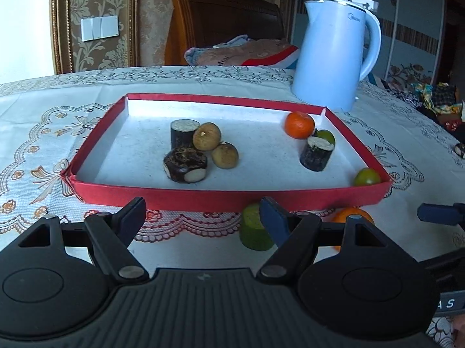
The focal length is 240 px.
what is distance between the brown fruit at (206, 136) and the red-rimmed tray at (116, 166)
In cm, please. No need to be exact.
10 cm

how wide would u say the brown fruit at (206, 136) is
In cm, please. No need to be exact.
Something like 3 cm.

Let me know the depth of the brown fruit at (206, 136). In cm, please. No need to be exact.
Close to 24 cm.

